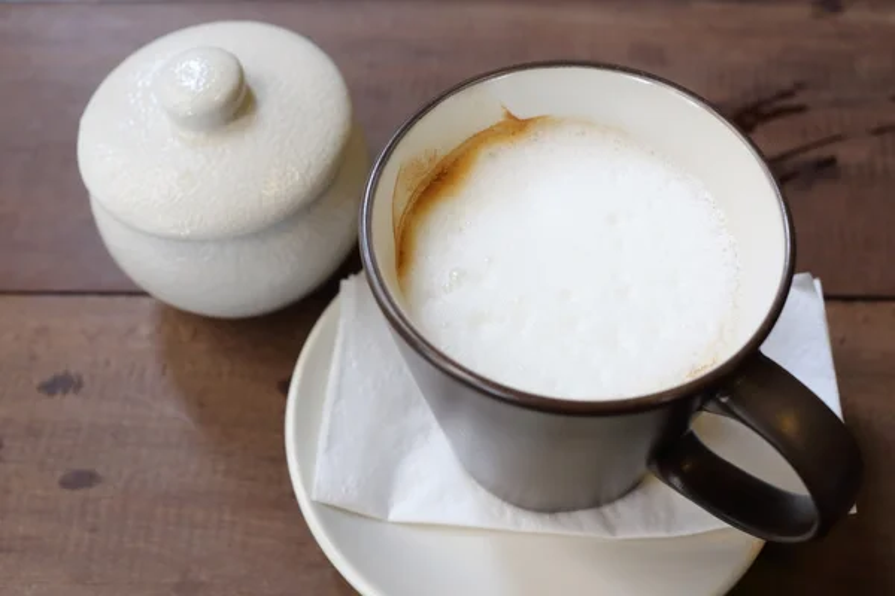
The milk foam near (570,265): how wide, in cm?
7.4 cm
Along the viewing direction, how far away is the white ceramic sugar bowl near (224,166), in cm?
34.8 cm
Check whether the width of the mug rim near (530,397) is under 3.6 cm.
No
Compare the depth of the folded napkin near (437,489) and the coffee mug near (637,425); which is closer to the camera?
The coffee mug
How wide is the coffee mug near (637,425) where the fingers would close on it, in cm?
8.8 cm
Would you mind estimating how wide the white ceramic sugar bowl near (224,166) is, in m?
0.072 m
